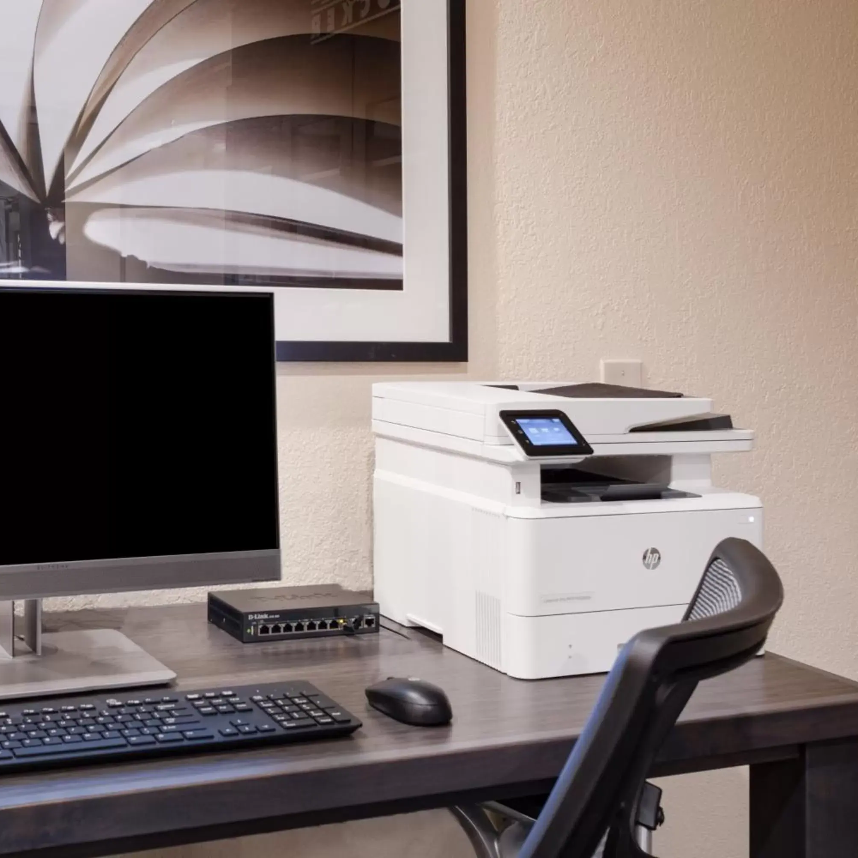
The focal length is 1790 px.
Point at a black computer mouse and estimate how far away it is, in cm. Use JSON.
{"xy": [409, 701], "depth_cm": 177.2}
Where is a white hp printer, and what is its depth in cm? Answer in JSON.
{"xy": [547, 513], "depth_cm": 195.2}
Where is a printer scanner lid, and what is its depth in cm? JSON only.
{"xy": [569, 399], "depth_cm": 204.0}
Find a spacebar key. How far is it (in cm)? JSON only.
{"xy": [68, 747], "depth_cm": 165.1}
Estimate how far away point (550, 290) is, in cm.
252.3
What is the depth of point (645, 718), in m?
1.289
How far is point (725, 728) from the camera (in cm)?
181.7
